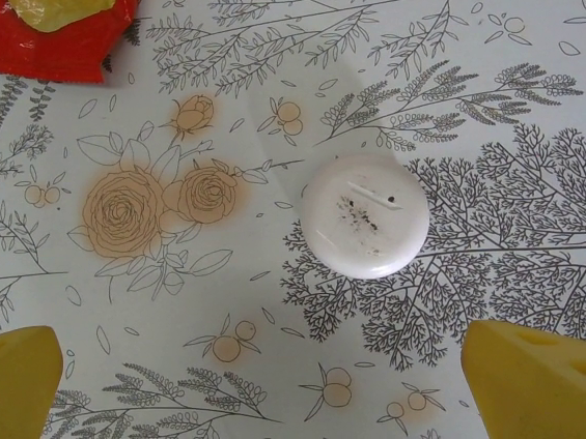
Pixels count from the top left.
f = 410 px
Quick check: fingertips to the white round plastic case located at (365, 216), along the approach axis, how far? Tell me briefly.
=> Estimated 63mm.
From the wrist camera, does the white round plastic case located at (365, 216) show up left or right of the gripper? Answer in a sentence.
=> Pretty sure it's right.
